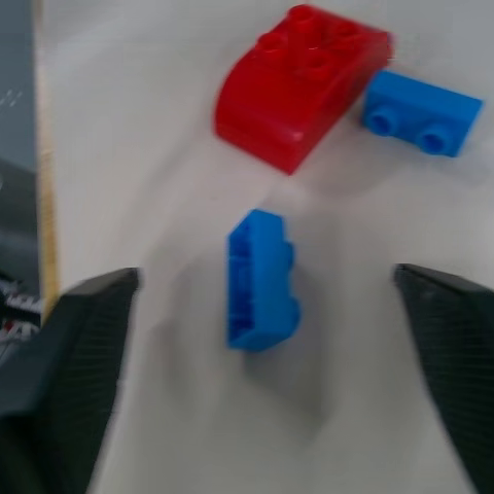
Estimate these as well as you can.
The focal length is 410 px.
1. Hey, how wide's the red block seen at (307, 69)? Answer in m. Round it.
0.03 m
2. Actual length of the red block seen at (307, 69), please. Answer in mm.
52 mm
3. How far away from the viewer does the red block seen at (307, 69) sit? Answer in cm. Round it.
12 cm
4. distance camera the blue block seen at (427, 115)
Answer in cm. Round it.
11 cm
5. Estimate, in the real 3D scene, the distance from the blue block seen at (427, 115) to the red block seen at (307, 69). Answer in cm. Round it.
4 cm
